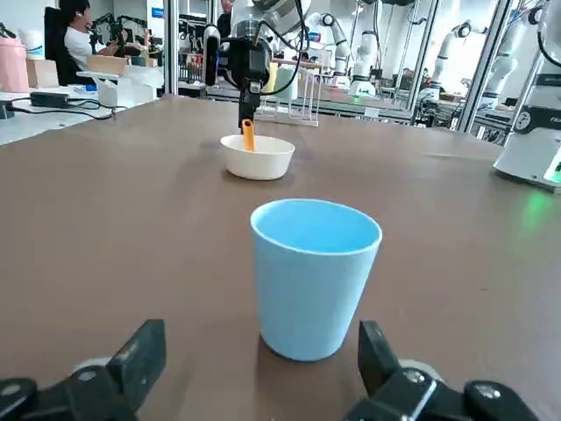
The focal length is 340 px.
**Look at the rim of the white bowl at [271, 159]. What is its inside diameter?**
107 millimetres

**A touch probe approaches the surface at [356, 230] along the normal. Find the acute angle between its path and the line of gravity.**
76 degrees

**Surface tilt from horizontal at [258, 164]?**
78 degrees

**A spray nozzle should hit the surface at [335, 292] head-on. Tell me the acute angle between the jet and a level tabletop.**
7 degrees

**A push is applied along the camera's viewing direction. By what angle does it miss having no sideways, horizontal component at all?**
67 degrees

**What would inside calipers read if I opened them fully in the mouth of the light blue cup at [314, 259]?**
68 millimetres

